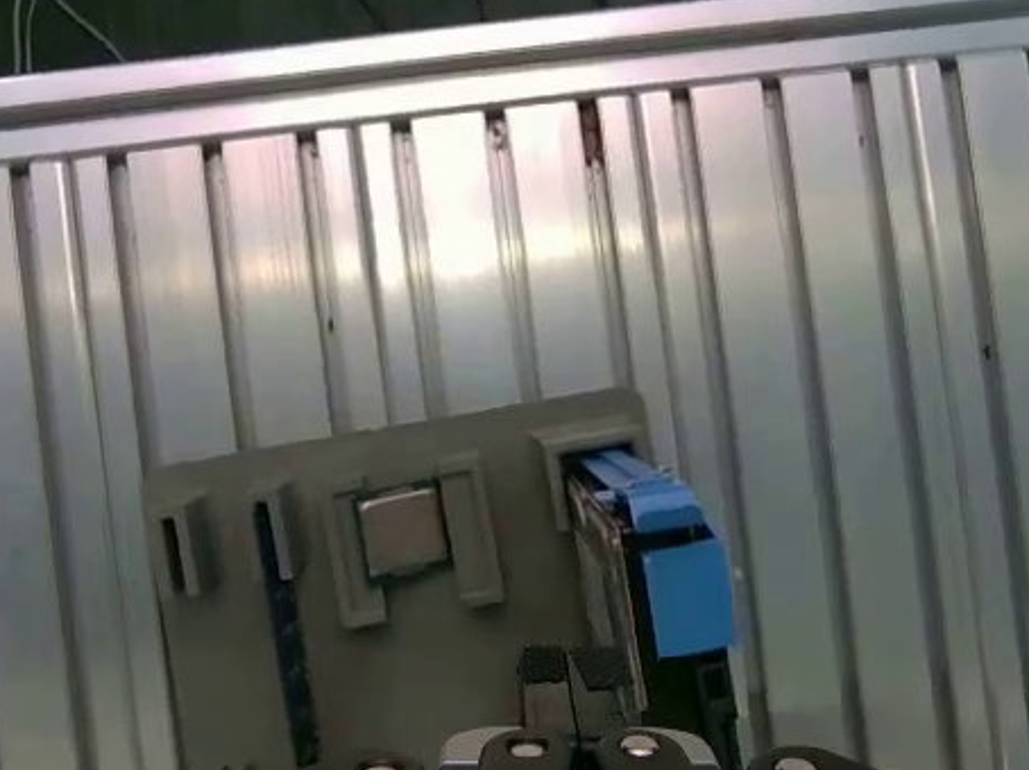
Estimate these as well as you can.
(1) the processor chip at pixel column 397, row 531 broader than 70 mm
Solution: nope
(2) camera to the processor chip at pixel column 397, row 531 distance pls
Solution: 35.7 cm
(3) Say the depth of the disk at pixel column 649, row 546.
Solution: 21.9 cm
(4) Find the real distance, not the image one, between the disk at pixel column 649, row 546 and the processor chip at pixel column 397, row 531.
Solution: 16.1 cm
